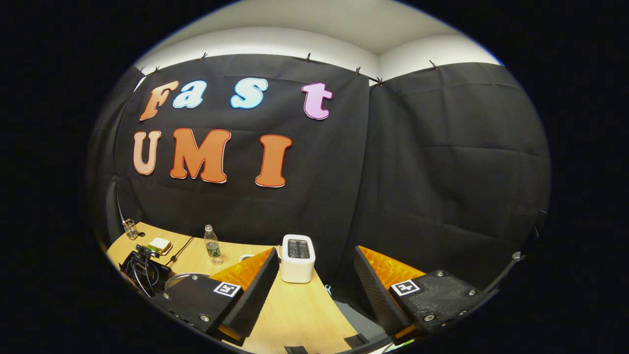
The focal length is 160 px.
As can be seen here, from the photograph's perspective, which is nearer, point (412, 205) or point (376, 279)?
point (376, 279)

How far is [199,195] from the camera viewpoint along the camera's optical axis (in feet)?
2.265

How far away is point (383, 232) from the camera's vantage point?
733 mm

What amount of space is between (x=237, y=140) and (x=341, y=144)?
1.726ft

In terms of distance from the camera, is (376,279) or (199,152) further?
(199,152)

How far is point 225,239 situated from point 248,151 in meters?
0.566

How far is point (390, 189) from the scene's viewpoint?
726mm

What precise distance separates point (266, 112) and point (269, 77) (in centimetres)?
23.6

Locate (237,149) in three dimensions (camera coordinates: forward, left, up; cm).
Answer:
(68.9, 35.3, 23.1)

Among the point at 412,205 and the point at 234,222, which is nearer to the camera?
the point at 412,205

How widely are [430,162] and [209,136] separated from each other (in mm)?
1015

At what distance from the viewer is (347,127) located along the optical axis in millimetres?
789

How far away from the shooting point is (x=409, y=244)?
60.3cm

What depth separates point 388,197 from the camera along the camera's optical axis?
72.9 cm

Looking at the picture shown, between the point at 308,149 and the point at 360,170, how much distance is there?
314 mm

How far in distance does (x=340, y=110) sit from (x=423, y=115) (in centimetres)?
44.1

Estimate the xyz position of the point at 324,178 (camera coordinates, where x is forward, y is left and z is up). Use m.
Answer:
(0.829, -0.066, 0.084)

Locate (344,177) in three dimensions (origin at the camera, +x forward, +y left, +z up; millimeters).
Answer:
(846, -177, 90)

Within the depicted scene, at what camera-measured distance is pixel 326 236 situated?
920 millimetres

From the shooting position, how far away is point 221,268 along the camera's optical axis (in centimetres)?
55.6

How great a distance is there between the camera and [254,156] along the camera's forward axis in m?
0.730

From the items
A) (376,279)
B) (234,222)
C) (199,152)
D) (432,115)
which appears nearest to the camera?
(376,279)

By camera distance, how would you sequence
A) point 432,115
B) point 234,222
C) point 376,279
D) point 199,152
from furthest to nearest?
point 234,222
point 199,152
point 432,115
point 376,279
